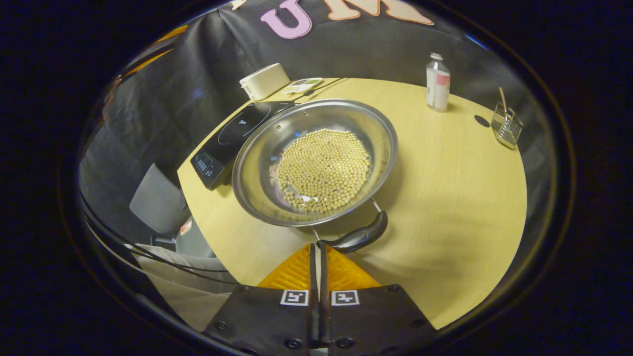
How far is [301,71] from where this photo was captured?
56.3cm

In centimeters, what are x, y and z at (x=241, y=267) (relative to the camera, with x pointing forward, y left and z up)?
(20.4, 12.7, -16.1)

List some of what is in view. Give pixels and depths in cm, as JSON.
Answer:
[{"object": "induction cooktop", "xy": [232, 138], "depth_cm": 34.6}, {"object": "yellow table", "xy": [445, 187], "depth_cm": 20.0}, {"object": "pot", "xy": [257, 162], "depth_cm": 27.4}]

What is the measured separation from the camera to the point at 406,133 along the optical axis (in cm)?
28.6

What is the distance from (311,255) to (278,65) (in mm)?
823

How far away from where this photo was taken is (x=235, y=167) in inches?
9.35

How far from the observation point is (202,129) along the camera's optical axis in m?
0.781

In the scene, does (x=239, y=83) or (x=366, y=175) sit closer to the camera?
(x=366, y=175)

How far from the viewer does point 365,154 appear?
0.255 m

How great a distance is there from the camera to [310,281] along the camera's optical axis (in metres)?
0.084

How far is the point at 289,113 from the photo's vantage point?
29.1 cm

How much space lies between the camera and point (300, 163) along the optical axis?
0.908 feet

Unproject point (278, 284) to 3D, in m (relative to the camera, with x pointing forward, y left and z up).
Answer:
(0.079, 0.025, -0.074)

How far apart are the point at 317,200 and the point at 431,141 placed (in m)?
0.274

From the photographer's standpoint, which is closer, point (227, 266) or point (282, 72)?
point (227, 266)

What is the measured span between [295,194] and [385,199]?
140 millimetres

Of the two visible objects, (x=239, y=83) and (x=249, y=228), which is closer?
(x=249, y=228)

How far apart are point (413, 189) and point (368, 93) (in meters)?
0.404
